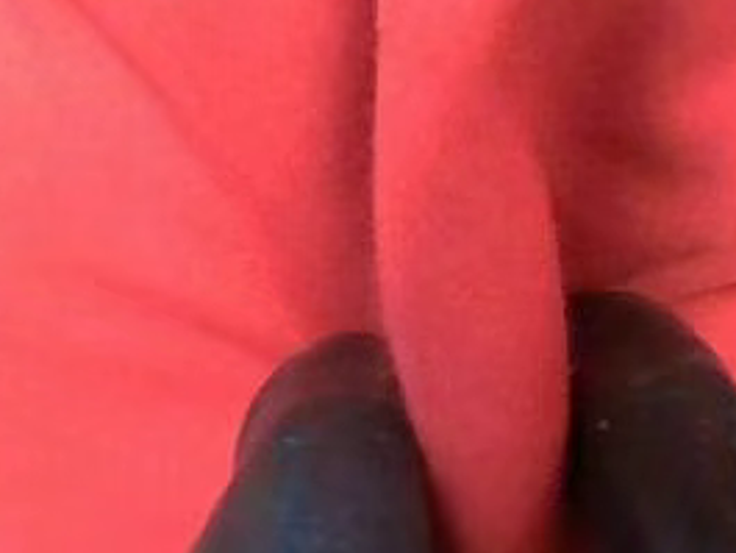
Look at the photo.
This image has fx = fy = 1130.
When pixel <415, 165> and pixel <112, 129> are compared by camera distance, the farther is pixel <112, 129>.
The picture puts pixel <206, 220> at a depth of 106 millimeters.
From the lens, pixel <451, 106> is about 69 millimeters away.
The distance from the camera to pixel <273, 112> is 99 millimeters.
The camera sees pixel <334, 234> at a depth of 97 millimeters.
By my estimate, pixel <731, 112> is 85 millimeters from the camera.
